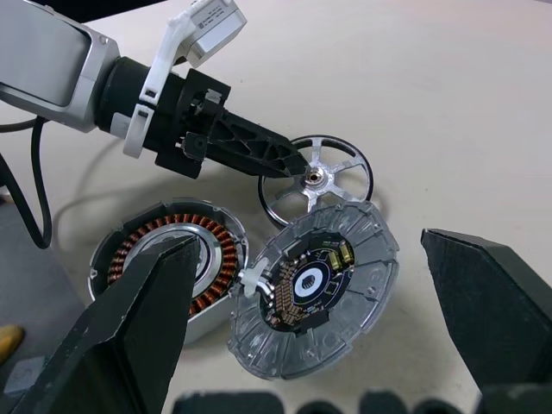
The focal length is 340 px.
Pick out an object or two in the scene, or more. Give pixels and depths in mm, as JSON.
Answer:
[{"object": "lid", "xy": [316, 290], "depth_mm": 151}, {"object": "motor housing", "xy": [211, 259], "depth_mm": 204}]

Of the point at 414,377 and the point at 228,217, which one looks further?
the point at 228,217

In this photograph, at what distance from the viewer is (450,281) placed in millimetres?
87

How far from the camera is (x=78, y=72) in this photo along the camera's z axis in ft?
0.63

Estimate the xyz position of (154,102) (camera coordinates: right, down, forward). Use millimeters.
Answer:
(-68, -60, 193)

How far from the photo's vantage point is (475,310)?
0.254ft

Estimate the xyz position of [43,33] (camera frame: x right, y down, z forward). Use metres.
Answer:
(-0.124, -0.094, 0.180)

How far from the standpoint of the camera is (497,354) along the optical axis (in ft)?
0.23

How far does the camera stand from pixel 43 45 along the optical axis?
18.1 cm

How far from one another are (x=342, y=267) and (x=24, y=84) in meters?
0.19

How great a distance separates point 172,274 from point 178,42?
0.545ft

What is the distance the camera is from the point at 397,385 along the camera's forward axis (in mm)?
177

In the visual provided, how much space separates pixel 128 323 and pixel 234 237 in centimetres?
15.4

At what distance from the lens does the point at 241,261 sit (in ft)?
0.66

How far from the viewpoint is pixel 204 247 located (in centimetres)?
20.9

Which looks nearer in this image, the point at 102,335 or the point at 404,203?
the point at 102,335

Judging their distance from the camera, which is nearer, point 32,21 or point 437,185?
point 32,21

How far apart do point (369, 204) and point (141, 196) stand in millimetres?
189
